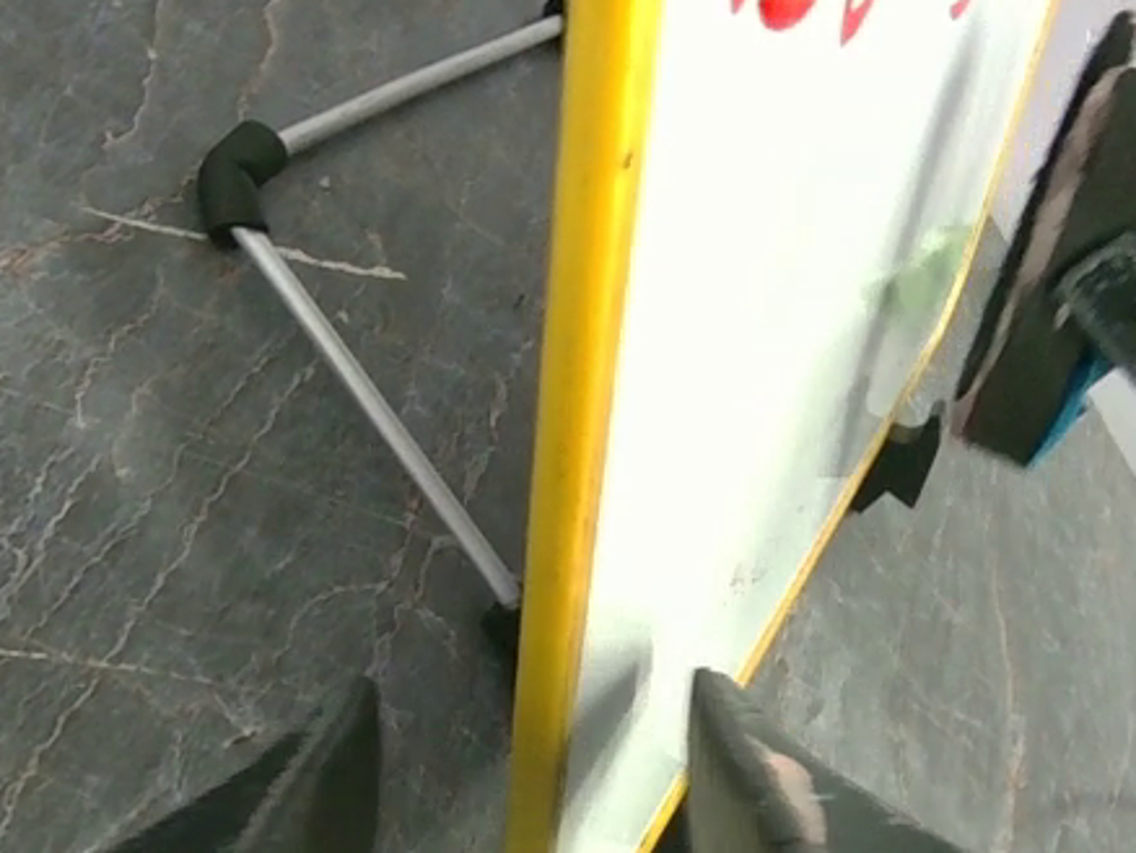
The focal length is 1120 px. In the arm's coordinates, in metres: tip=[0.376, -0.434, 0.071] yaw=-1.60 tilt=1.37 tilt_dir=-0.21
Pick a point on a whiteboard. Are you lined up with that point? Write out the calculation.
Whiteboard: pixel (797, 97)
Going straight down, the gripper lands at: (529, 700)
Gap right in the image ≈ -0.014 m, after correcting for the viewing angle (in raw pixels, the point is right of the landing spot)
Gap up in the image ≈ 0.051 m
Image right, in the arm's axes = (cos(yaw), sin(yaw)) = (cos(-1.60), sin(-1.60)) = (-0.029, -1.000)
Image up, in the arm's axes = (-sin(yaw), cos(yaw)) = (1.000, -0.029)
Move = gap right · image right + gap up · image up = -0.014 · (-0.029, -1.000) + 0.051 · (1.000, -0.029) = (0.051, 0.013) m
Goal = tip + move = (0.376, -0.434) + (0.051, 0.013) = (0.427, -0.421) m
Distance to move = √(0.051² + 0.013²) = 0.053 m
Lined up (within 0.02 m)? 0.053 ≥ 0.02, so no
